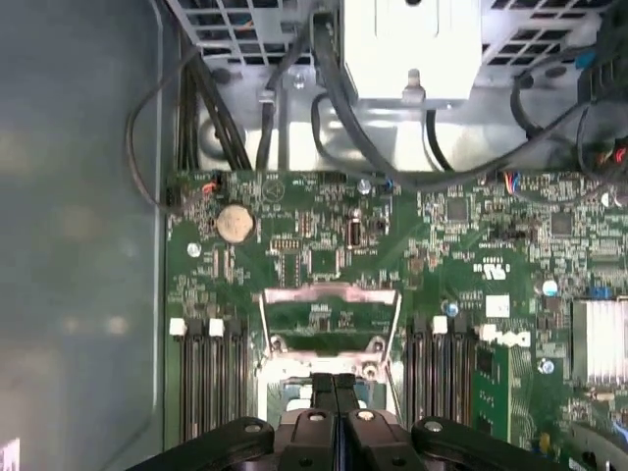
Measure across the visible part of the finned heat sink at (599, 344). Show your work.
Physical size ≈ 4.6 cm
Opposite edges: (599, 300), (599, 385)
Size in pixels = 385 - 300 = 85 px
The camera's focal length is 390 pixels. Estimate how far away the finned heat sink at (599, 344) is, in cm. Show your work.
Depth = focal length * physical size / size in pixels = 390 * 4.6 / 85 = 21.1 cm
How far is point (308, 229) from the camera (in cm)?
21.6
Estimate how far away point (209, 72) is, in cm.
22.7
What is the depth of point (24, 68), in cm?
11.1
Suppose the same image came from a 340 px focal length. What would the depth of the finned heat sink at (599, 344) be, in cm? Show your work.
Depth = focal length * physical size / size in pixels = 340 * 4.6 / 85 = 18.4 cm
